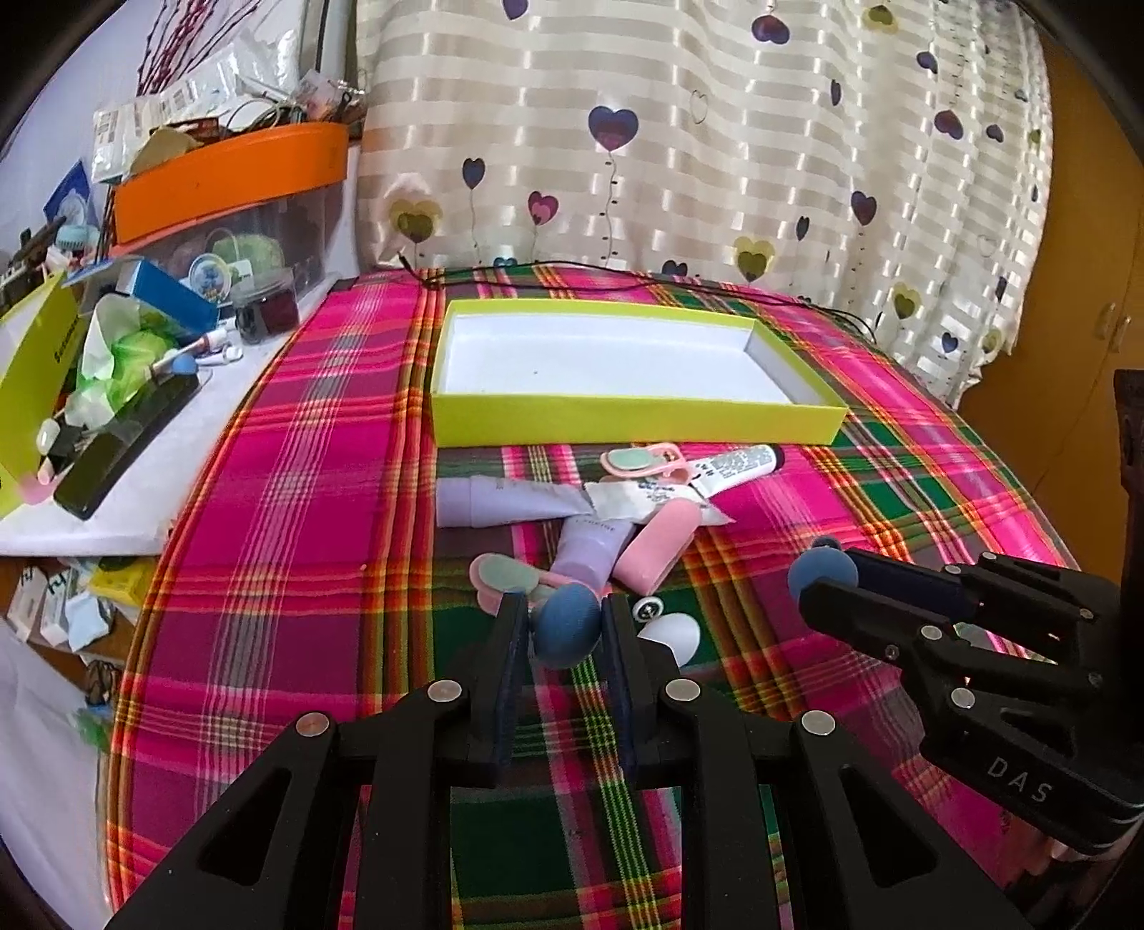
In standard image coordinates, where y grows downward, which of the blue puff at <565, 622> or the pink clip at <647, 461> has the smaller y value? the pink clip
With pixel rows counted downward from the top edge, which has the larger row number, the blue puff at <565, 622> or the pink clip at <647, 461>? the blue puff
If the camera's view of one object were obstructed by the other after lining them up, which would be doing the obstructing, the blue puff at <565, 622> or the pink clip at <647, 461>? the blue puff
